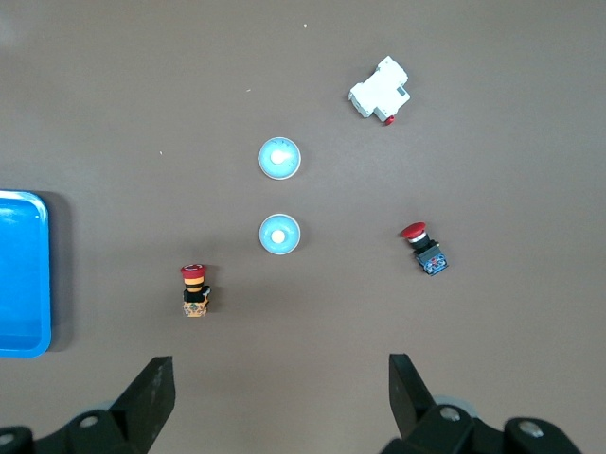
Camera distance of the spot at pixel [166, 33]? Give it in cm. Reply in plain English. Roughly 55.3 centimetres from the viewpoint.
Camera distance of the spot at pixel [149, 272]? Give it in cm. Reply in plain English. Roughly 58.9 centimetres from the viewpoint.
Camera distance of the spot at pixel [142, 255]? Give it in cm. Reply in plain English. Roughly 58.7 centimetres from the viewpoint.
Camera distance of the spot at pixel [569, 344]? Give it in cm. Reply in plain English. Roughly 58.8 centimetres from the viewpoint.
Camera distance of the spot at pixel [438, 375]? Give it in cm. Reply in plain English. Roughly 59.8 centimetres from the viewpoint.
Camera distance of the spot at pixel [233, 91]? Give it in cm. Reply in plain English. Roughly 56.0 centimetres from the viewpoint.
